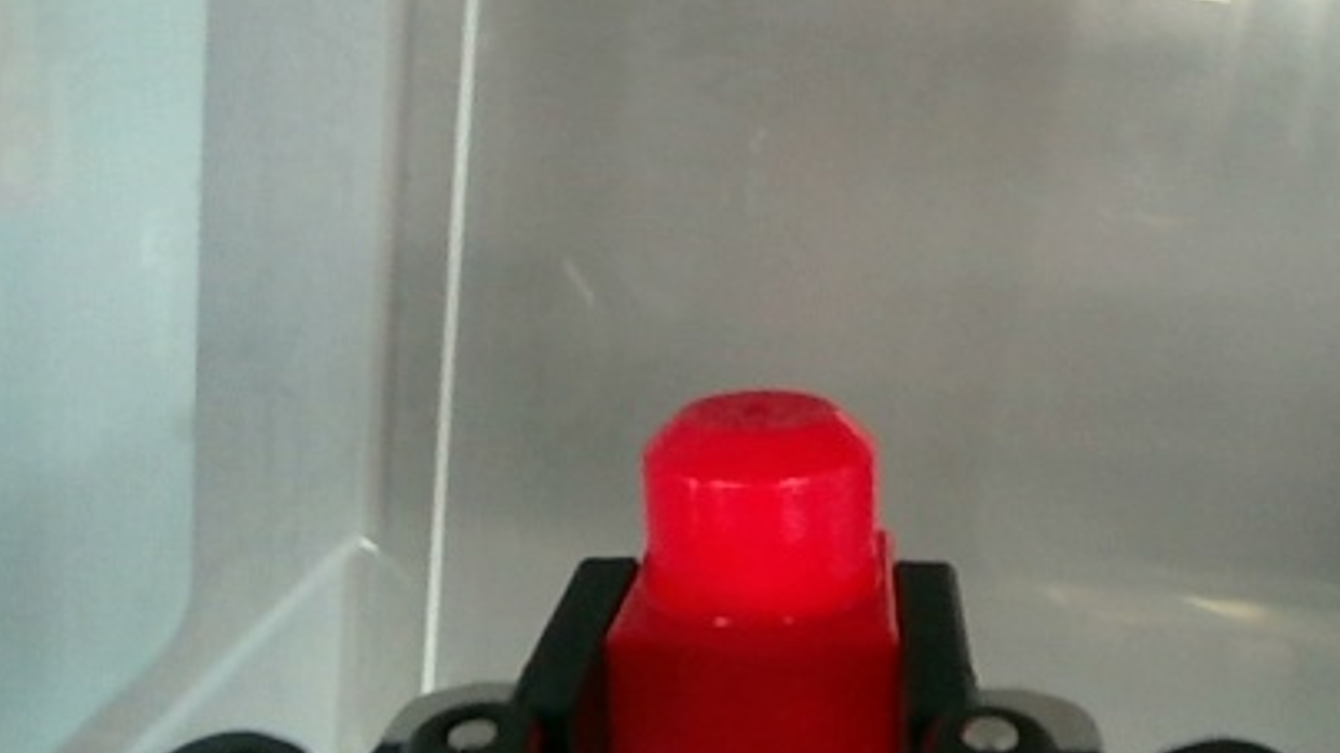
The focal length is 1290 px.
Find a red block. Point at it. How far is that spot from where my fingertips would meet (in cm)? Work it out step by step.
Where the fingertips would meet: at (762, 686), depth ≈ 16.4 cm
Red block: at (757, 721), depth ≈ 13.5 cm
Ahead = object depth - fingertip depth = 13.5 - 16.4 = -2.9 cm
Right of the fingertips ≈ 0.1 cm
Down from the fingertips ≈ -0.7 cm
Straight-line distance = sqrt(ahead^2 + right^2 + down^2) = sqrt((-2.9)^2 + 0.1^2 + (-0.7)^2) = 3.0 cm
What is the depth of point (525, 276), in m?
0.258
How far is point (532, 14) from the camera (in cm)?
24.9
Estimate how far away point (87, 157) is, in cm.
24.9
